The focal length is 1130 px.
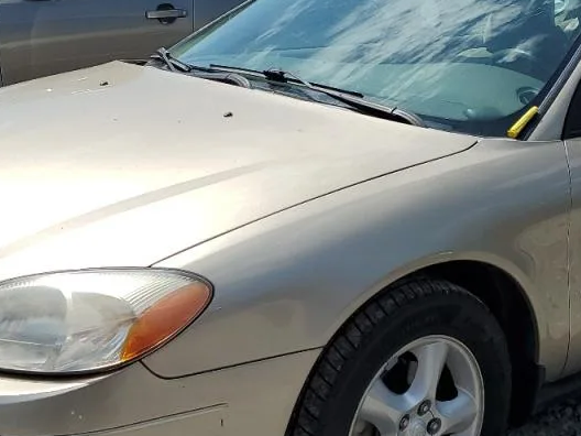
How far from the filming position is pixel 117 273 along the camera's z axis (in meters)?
2.39

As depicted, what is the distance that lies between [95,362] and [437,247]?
2.90ft

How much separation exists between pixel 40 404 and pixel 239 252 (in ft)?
1.70

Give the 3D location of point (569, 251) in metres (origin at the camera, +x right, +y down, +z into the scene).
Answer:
(0.77, 0.09, 3.07)

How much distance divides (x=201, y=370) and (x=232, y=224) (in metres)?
0.35

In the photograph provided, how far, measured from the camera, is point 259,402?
245 centimetres

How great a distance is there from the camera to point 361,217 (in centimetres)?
264

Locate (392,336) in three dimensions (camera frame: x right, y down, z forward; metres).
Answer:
(0.24, 0.28, 2.64)

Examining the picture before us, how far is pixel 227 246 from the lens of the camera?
246cm

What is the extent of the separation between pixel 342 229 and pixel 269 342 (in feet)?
1.09

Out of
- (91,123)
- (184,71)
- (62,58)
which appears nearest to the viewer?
(91,123)

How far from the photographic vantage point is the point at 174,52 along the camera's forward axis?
4000 millimetres

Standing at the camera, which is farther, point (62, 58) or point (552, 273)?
point (62, 58)

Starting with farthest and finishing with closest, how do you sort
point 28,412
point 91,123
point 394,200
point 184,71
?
point 184,71 > point 91,123 > point 394,200 > point 28,412

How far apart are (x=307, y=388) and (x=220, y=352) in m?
0.27

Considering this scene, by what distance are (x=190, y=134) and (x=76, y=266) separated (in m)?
0.72

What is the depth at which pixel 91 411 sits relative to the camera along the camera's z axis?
90.0 inches

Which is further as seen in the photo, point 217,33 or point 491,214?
point 217,33

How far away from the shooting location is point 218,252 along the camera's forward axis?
2.44 metres

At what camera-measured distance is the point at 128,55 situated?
6.30 m

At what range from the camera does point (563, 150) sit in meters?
3.07

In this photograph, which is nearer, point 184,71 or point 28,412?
point 28,412

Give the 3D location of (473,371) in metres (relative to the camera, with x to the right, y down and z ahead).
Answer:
(0.48, 0.40, 2.91)
